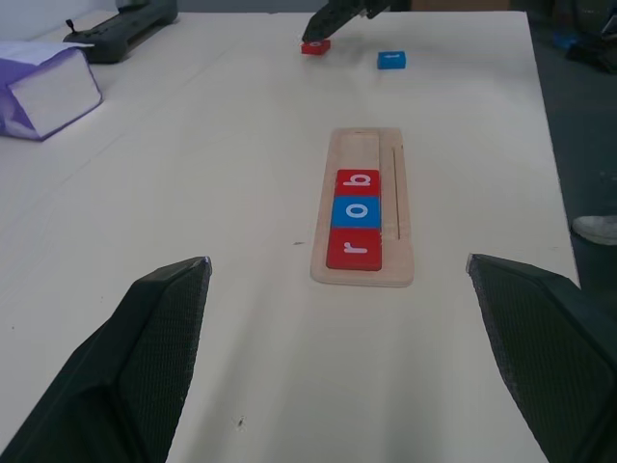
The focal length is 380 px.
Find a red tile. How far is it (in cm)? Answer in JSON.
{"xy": [316, 45], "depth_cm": 46.7}
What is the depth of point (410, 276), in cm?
22.2
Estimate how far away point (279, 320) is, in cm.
21.1
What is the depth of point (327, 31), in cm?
44.2
